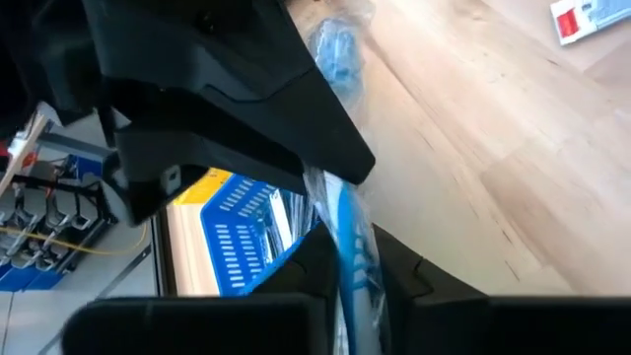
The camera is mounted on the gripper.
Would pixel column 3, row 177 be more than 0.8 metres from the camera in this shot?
Yep
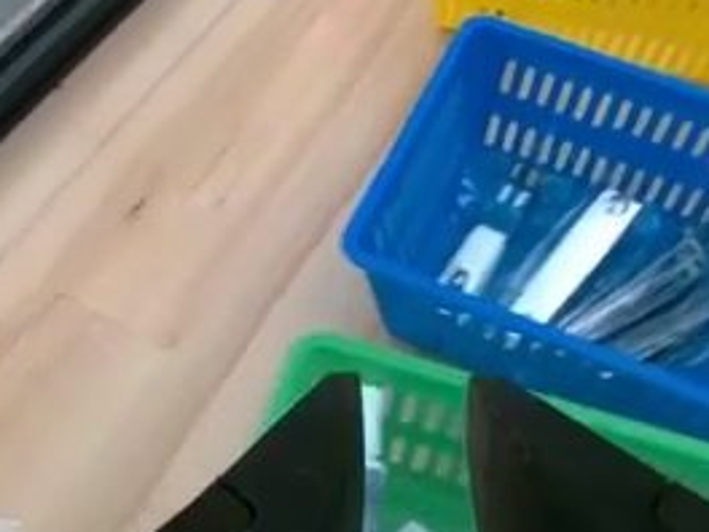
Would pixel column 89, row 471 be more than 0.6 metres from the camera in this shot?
Nope
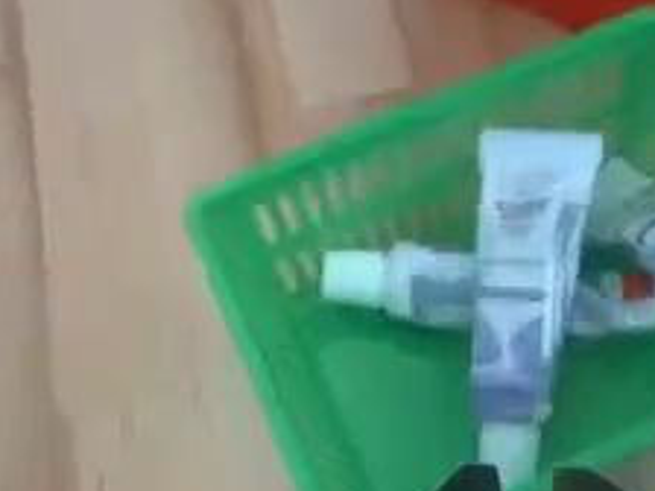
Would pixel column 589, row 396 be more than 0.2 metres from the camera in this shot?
Yep
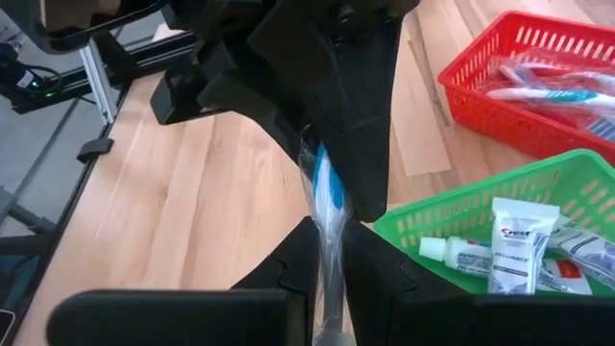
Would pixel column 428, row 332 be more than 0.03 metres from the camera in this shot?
Yep
